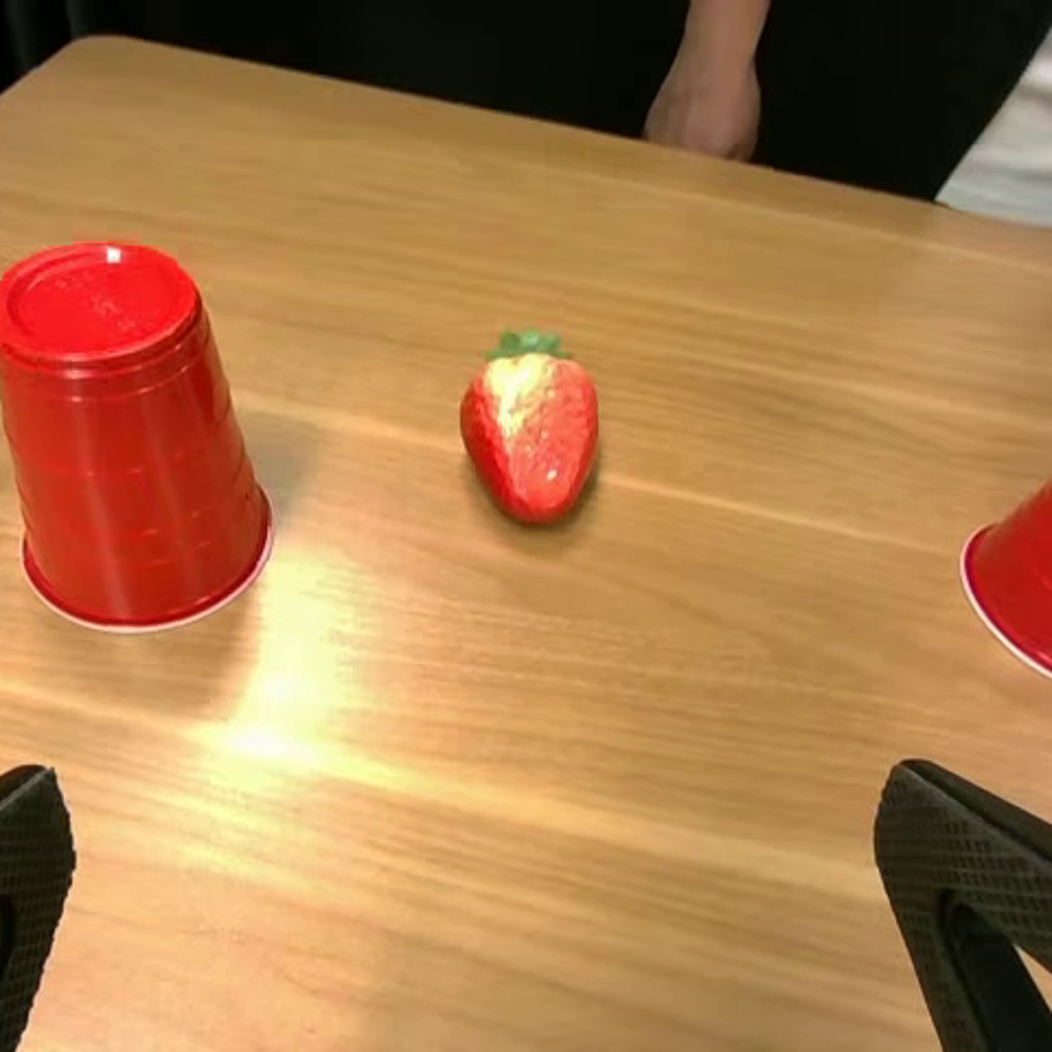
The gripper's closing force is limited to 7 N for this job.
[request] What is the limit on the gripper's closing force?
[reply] The closing force is limited to 7 N.
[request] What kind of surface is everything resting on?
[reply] A light wood-grain tabletop
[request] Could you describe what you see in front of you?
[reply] A strawberry with a green top lies between two red cups, one on the left and one partly cut off at the right edge. They are on a wooden table, with dark gripper fingers at the lower corners. Someone's hand is visible at the far edge of the table.
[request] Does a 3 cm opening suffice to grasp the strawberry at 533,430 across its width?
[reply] No.
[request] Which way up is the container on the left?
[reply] Upside down
